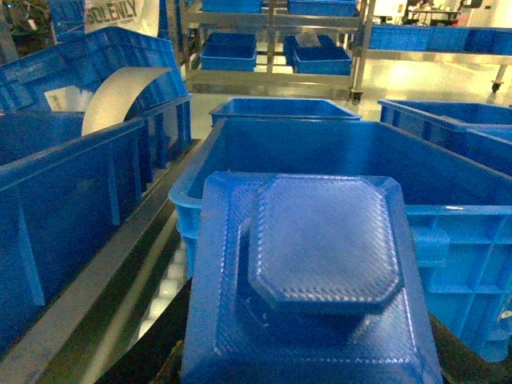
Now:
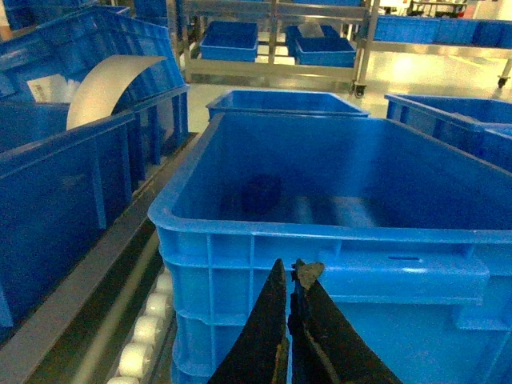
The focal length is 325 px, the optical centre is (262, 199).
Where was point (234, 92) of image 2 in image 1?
[235, 100]
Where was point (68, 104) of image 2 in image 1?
[82, 112]
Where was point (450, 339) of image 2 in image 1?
[425, 303]
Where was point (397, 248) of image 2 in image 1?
hidden
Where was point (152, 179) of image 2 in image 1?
[158, 182]
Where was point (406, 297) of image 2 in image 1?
hidden
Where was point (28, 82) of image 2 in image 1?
[45, 93]
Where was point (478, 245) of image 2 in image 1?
[440, 217]
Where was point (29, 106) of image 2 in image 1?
[46, 115]
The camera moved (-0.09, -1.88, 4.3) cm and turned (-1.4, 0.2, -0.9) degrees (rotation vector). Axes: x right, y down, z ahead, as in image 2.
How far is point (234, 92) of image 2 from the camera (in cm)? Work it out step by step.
In image 1: (235, 100)
Lens distortion: small
Without the rotation = (235, 100) rotated by (1.4, -0.2, 0.9) degrees = (235, 91)
Parallax in x = 235 - 234 = 1 px, too small to triangulate
Depth: about 98.6 cm
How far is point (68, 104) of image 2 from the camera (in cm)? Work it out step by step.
In image 1: (82, 112)
Lens distortion: small
Without the rotation = (82, 112) rotated by (1.4, -0.2, 0.9) degrees = (81, 100)
Parallax in x = 81 - 68 = 13 px
Pixels from centre = 81 - 262 = -181 px
Depth = (focal length * move right - pixels from centre * move ahead) / parallax = (325 * (-0.09) - (-181) * 4.3) / 13 = (-29.25 - (-778.3)) / 13 = 749.05 / 13 = 57.6 cm
